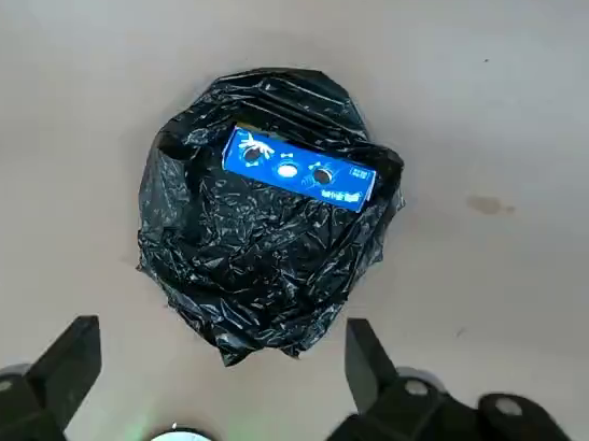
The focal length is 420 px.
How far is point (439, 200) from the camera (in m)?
0.569
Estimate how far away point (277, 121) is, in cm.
50.0
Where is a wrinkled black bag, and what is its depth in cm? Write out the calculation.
Pixel: (258, 262)
Opposite edges: (169, 300), (362, 121)
Apparent span = √((362 − 169)² + (300 − 121)²) = 263 px
Physical span ≈ 33.6 cm
Distance from the camera = focal length × physical span ÷ apparent span = 420 × 33.6 ÷ 263 = 53.7 cm
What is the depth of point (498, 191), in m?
0.566
